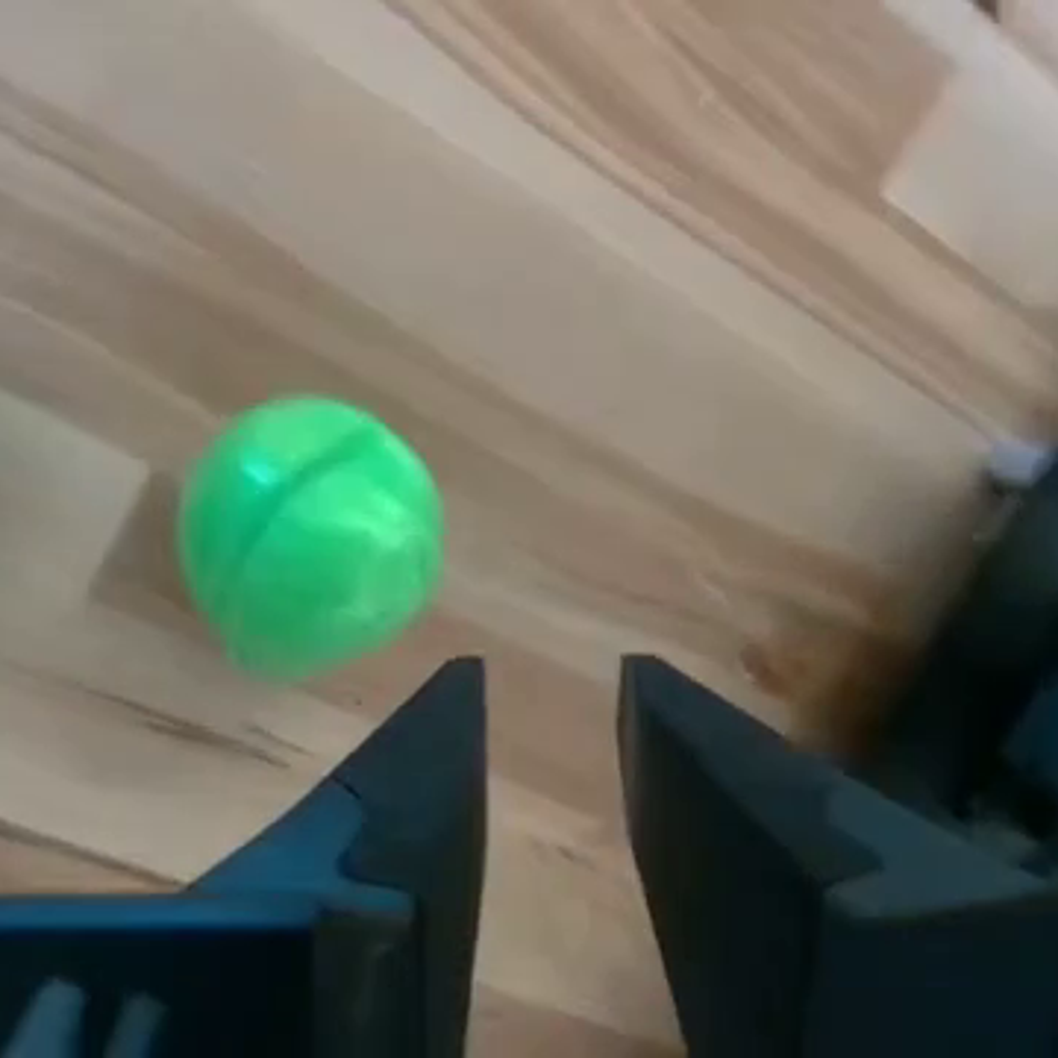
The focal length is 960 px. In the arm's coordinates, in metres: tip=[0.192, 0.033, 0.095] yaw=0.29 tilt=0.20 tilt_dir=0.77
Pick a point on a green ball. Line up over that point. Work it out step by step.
Green ball: at (310, 536)
Where the gripper would land: (454, 528)
Error right in the picture ≈ -0.027 m
Error up in the picture ≈ 0.002 m
Picture right, in the arm's axes = (cos(yaw), sin(yaw)) = (cos(0.29), sin(0.29)) = (0.958, 0.286)
Picture up, in the arm's axes = (-sin(yaw), cos(yaw)) = (-0.286, 0.958)
Move = error right × picture right + error up × picture up = -0.027 × (0.958, 0.286) + 0.002 × (-0.286, 0.958) = (-0.026, -0.006) m
Target = tip + move = (0.192, 0.033) + (-0.026, -0.006) = (0.166, 0.027) m
Length of the move = √((-0.026)² + (-0.006)²) = 0.027 m
Lined up before moving (within 0.02 m)? 0.027 ≥ 0.02, so no
